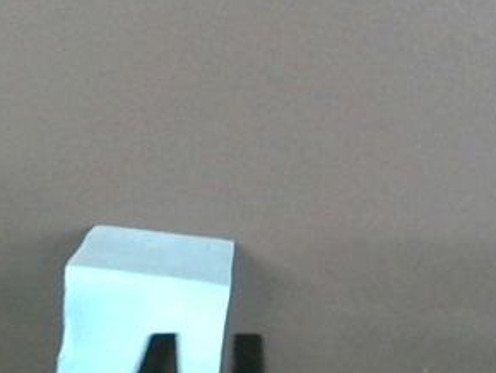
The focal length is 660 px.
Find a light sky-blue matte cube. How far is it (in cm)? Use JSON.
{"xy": [135, 283], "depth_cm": 23.2}
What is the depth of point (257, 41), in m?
0.284
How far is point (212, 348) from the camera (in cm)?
23.2
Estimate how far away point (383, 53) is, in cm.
28.6
